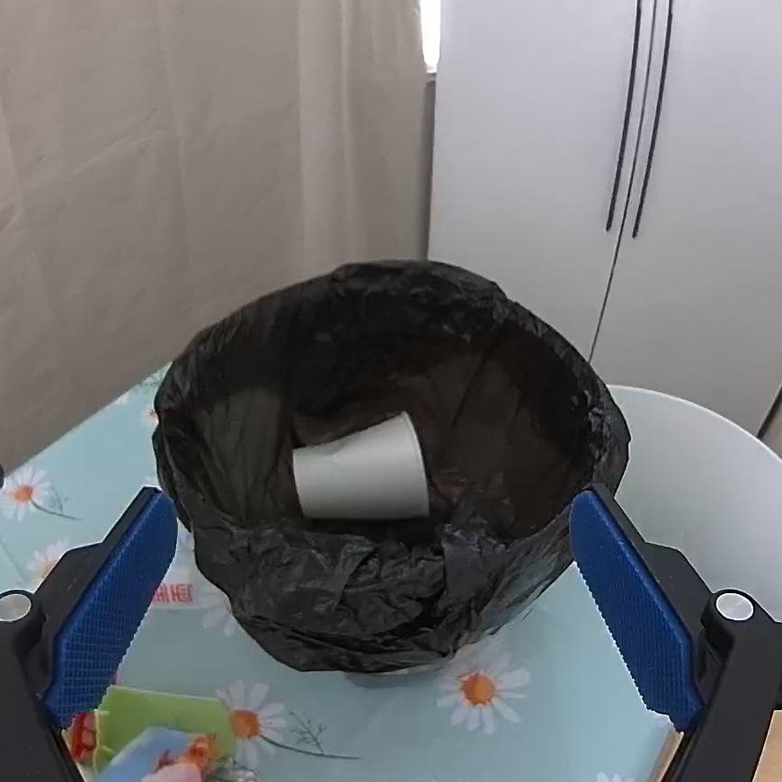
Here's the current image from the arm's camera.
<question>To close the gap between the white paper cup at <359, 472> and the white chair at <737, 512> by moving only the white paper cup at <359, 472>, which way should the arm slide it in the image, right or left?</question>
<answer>right</answer>
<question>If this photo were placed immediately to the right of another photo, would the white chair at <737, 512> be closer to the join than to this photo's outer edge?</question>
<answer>no</answer>
